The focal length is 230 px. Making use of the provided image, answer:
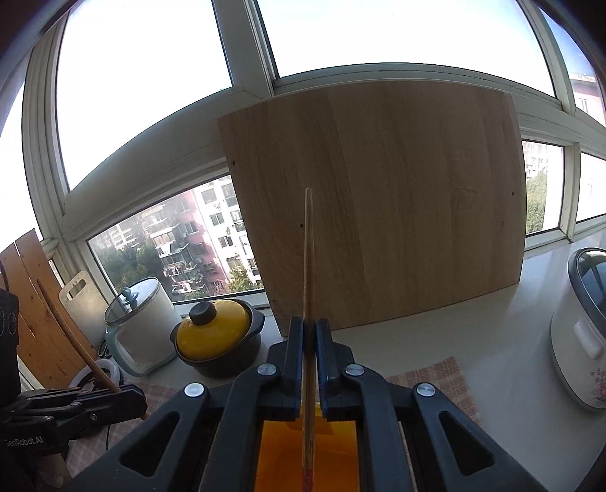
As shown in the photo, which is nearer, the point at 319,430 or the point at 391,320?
the point at 319,430

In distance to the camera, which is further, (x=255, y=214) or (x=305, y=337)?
(x=255, y=214)

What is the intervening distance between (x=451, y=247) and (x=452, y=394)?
24.5 cm

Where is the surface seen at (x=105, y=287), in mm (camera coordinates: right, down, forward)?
(-662, 82, 561)

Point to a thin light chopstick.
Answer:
[308, 257]

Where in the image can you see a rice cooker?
[580, 333]

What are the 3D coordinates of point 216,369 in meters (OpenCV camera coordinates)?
(-0.150, 0.181, 0.346)

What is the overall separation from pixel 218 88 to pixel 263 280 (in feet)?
1.203

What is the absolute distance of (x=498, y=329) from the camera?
0.300 meters

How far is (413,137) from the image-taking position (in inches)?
11.40

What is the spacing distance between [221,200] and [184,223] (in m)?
0.116

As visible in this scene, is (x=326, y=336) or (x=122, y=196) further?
(x=122, y=196)

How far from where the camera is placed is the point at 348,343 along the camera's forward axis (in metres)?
0.395

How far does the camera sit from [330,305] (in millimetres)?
409

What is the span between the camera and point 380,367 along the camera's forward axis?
0.330 metres

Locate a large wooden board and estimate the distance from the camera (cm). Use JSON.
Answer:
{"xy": [379, 204], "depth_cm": 33.5}

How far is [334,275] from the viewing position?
15.17 inches

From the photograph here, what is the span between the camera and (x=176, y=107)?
324 millimetres

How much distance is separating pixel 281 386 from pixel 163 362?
490 mm

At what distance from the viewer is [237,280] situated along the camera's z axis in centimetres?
56.2
